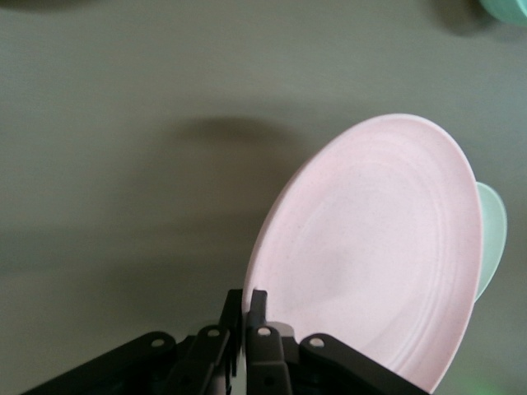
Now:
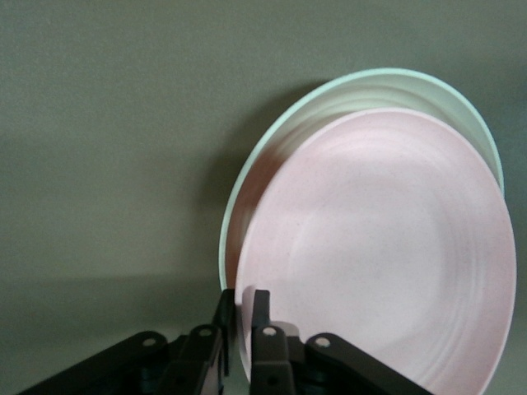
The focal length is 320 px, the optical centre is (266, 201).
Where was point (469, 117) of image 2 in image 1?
[489, 192]
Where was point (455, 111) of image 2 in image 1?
[481, 190]
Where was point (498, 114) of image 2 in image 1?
[503, 182]
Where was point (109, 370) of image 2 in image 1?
on the gripper
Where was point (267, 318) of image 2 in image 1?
on the gripper
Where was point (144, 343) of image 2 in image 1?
on the gripper
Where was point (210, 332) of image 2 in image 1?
on the gripper
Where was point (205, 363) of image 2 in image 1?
on the gripper
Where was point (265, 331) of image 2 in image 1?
on the gripper
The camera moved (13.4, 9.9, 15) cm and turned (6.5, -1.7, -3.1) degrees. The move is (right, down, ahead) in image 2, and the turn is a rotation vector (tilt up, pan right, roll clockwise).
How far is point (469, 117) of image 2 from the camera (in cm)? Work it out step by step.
Match in image 1: (489, 192)
Lens distortion: small
With the camera's turn undone = (489, 192) rotated by (-6.5, 1.7, 3.1) degrees = (504, 241)
Disparity in y = 241 − 117 = 124 px
Pixels from centre = 241 − 201 = 40 px
Depth = (focal length × move down − pixels from centre × move ahead) ÷ disparity = (320 × 9.9 − 40 × 15) ÷ 124 = (3168 − 600) ÷ 124 = 2568 ÷ 124 = 20.7 cm
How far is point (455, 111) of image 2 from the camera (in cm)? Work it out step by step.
Match in image 1: (481, 190)
Lens distortion: small
With the camera's turn undone = (481, 190) rotated by (-6.5, 1.7, 3.1) degrees = (495, 239)
Disparity in y = 239 − 111 = 128 px
Pixels from centre = 239 − 201 = 38 px
Depth = (focal length × move down − pixels from centre × move ahead) ÷ disparity = (320 × 9.9 − 38 × 15) ÷ 128 = (3168 − 570) ÷ 128 = 2598 ÷ 128 = 20.3 cm
